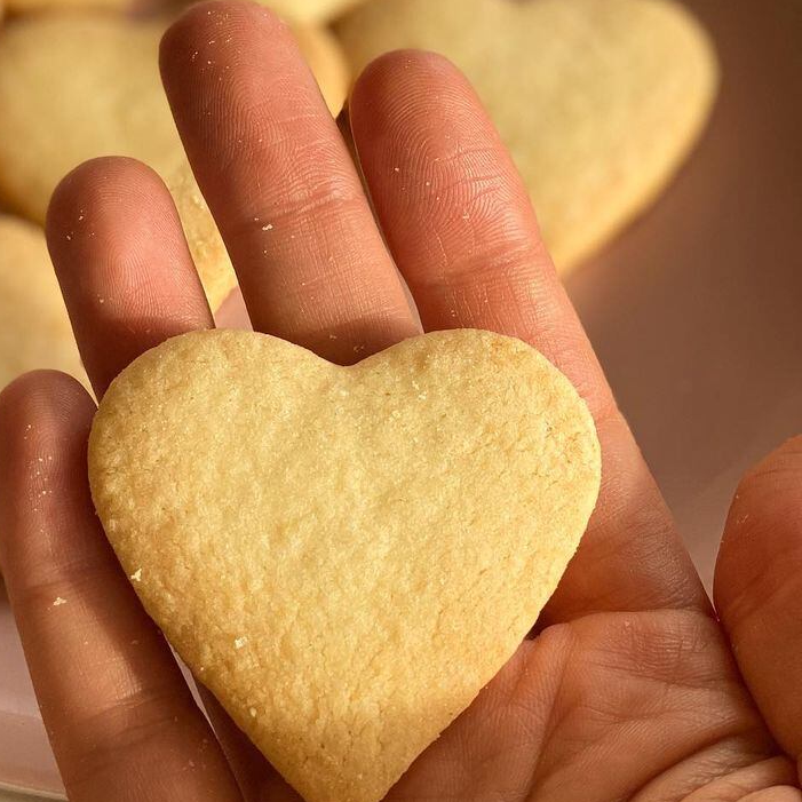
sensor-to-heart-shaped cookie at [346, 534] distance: 10.7 inches
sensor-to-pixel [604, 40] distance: 13.9 inches
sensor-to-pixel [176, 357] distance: 10.9 inches
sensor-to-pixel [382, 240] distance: 11.5 inches
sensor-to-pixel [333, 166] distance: 11.6 inches
